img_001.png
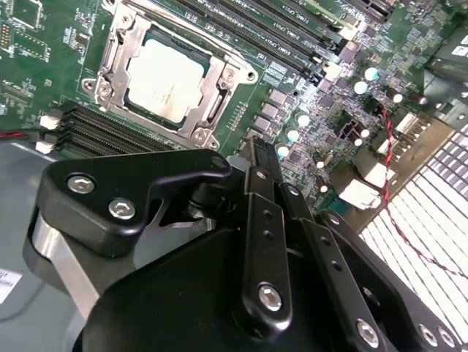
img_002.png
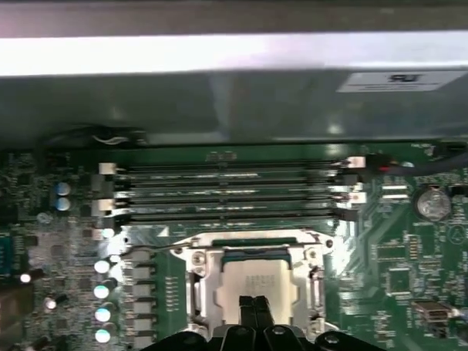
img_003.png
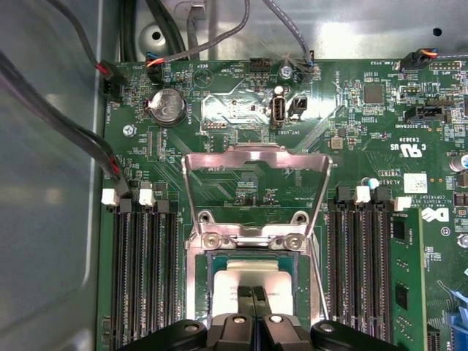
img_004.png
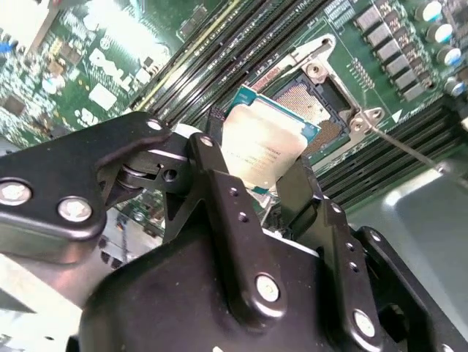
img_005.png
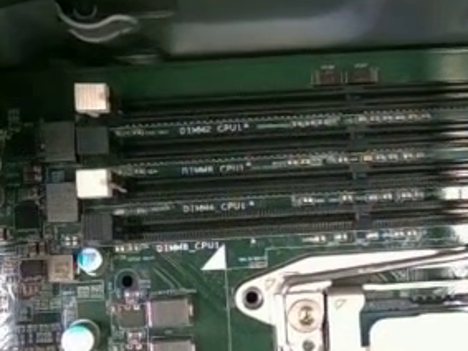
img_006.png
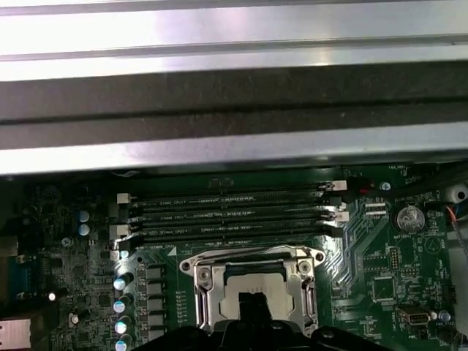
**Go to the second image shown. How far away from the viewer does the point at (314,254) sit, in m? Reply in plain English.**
Looks like 0.185m.

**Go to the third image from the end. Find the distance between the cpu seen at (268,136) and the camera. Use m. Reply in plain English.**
The depth is 0.142m.

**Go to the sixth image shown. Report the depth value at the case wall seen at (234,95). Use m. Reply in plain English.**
Somewhere near 0.057m.

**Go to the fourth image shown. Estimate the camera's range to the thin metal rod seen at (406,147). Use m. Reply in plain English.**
About 0.188m.

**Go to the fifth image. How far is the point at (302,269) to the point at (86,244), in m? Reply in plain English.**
About 0.055m apart.

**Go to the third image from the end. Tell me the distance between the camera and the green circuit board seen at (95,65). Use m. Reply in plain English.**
Estimated at 0.164m.

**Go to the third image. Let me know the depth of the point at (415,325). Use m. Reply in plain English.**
0.136m.

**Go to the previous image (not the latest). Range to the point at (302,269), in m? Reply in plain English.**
Depth: 0.168m.

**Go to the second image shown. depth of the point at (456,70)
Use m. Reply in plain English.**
About 0.078m from the camera.

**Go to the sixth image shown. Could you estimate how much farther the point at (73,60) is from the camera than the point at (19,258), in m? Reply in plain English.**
My estimate is 0.030m.

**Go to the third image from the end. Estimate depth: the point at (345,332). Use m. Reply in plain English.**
Its depth is about 0.065m.

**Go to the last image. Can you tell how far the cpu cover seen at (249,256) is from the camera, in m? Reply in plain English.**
The cpu cover seen at (249,256) sits about 0.202m away.

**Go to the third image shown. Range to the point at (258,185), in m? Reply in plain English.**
It's about 0.170m away.

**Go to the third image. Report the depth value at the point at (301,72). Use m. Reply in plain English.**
Depth: 0.169m.

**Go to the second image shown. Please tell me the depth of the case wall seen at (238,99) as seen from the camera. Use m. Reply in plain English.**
Around 0.104m.

